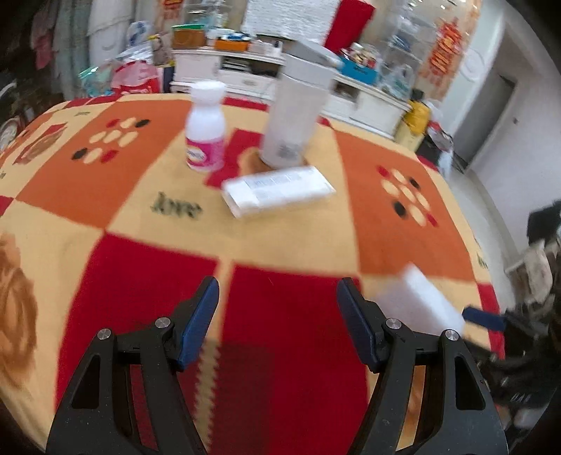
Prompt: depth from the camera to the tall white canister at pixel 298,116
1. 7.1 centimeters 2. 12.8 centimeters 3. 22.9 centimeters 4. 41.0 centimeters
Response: 3

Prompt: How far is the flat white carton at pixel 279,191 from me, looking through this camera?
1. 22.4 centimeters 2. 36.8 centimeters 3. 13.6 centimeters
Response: 1

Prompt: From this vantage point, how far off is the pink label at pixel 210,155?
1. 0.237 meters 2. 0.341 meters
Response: 1

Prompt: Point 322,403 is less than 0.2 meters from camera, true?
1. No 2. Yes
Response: 2

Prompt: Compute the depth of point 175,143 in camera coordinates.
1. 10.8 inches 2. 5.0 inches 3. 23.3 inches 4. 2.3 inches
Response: 1

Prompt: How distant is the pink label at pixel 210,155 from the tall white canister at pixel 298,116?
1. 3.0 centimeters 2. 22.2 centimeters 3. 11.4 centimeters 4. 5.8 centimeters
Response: 3

